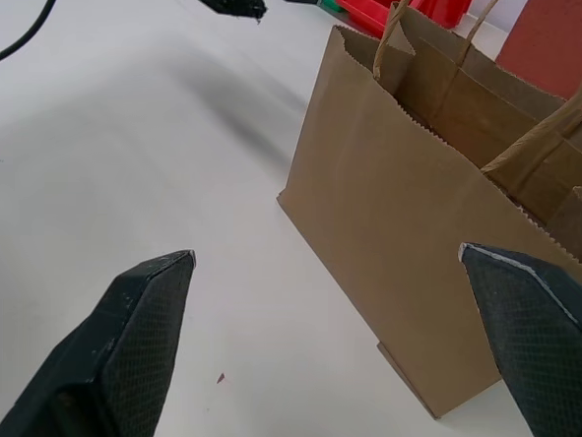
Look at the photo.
Check: the point at (334, 12) nearer than 10 inches to camera? Yes or no?
Answer:
No.
How far does the camera sit from the point at (200, 107)? Reply in plain English.
Answer:
The camera is 15.5 inches from the point at (200, 107).
If you measured from the camera, would the point at (520, 21) or the point at (100, 133) be closer? Reply in plain English.
Answer:
The point at (100, 133) is the nearer one.
Can you tell me whether the point at (542, 349) or the point at (574, 145) is closer to the camera? Reply in plain English.
Answer:
Going with the point at (542, 349).
From the point at (520, 21), how far is the point at (200, 107)? Reply in plain English.
Answer:
I'd say 16.2 inches.
Under 5 inches from the camera, the point at (552, 276)? Yes or no?
Answer:
Yes.
